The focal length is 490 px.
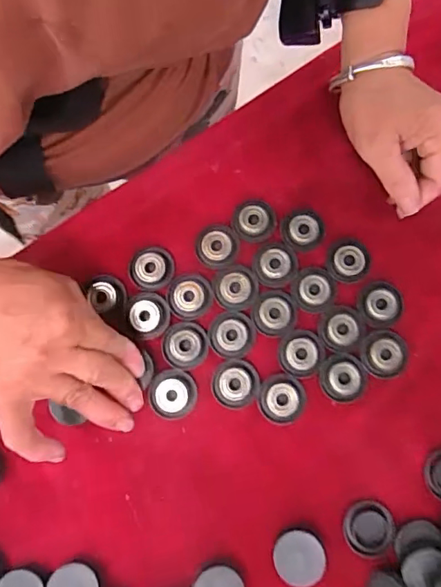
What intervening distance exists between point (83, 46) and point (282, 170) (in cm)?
19.8

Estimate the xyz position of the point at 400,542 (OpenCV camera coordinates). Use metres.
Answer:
(0.119, 0.162, 0.339)

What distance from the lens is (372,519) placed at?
1.125 feet

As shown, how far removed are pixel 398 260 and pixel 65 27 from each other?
269mm

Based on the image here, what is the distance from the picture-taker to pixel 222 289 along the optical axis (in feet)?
1.19

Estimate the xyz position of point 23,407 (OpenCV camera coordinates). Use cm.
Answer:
(-11.5, 6.5, 30.2)

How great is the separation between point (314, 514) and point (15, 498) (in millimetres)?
199

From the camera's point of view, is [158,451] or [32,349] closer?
[32,349]

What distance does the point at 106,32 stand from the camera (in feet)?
0.66

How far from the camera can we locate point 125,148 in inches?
13.11

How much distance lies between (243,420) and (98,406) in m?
0.10

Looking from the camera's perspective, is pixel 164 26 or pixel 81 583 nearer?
pixel 164 26

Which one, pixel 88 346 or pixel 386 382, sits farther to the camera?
pixel 386 382

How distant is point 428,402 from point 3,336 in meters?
0.28

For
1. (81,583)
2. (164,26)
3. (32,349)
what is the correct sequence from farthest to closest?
(81,583)
(32,349)
(164,26)

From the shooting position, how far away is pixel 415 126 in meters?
0.31

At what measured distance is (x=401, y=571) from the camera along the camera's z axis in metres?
0.33

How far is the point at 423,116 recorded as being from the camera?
308 mm

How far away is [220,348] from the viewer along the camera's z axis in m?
0.36

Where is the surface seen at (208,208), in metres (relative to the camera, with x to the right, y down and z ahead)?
(-0.009, -0.065, 0.376)

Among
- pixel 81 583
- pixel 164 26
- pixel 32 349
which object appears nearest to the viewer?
pixel 164 26

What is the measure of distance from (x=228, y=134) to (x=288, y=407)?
0.684ft

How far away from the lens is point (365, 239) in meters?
0.36
